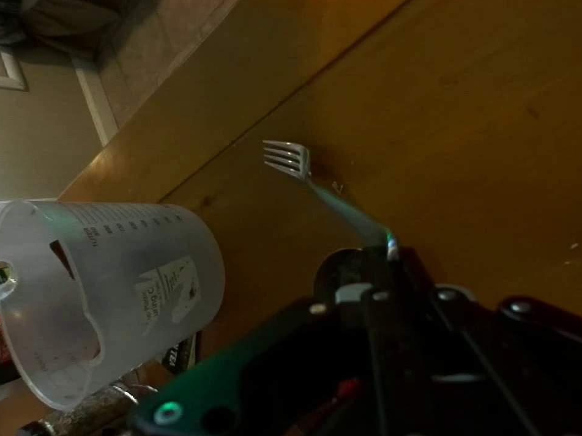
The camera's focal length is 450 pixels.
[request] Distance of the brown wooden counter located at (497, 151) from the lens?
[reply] 22.3 centimetres or so.
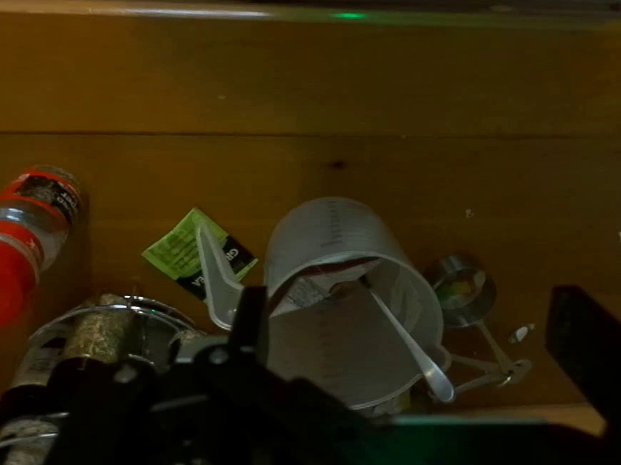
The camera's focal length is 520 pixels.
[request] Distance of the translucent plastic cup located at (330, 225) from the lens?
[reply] 36.8 centimetres or so.
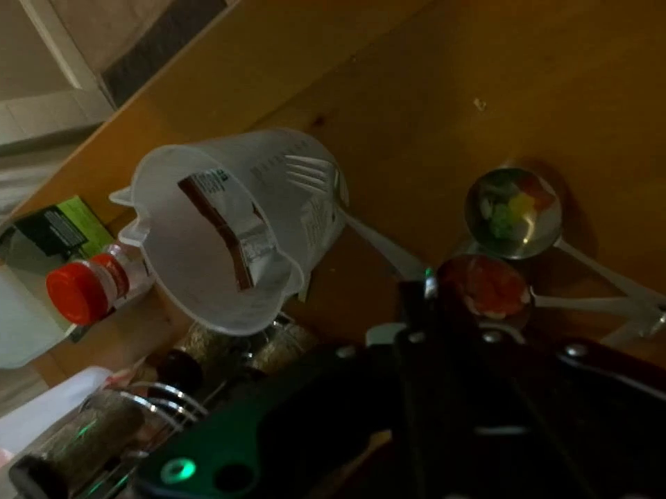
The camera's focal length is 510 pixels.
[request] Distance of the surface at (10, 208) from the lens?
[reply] 127.9 centimetres or so.
